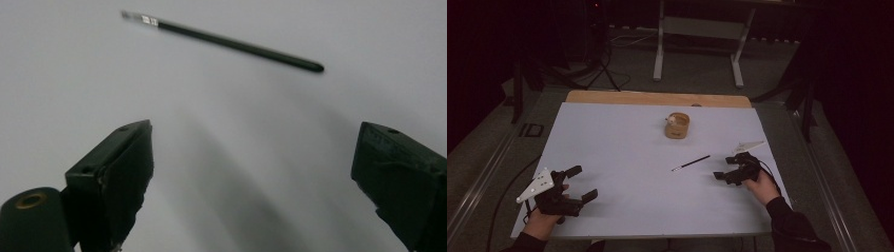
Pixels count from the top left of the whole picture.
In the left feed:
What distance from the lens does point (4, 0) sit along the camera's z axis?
22.6cm

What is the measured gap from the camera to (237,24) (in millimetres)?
179

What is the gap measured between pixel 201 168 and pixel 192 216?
2.5 centimetres

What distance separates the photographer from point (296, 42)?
6.56 inches

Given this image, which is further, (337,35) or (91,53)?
(91,53)

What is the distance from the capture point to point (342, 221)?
123mm

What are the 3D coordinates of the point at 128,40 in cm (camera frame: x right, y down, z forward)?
(-6.8, -6.1, 18.8)

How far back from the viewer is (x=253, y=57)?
0.547 ft

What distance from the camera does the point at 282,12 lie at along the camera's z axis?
0.178 meters

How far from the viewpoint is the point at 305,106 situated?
0.148m

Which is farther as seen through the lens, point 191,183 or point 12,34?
point 12,34

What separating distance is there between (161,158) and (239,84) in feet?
0.208

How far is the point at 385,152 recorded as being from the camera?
0.075 meters

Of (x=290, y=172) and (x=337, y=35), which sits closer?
(x=290, y=172)

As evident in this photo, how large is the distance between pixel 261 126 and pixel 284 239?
0.059m

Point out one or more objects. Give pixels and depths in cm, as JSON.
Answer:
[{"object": "pen", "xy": [225, 38], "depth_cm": 17.5}]

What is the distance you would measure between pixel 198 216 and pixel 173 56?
0.343ft

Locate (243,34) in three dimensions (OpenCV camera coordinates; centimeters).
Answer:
(1.3, -6.2, 17.5)
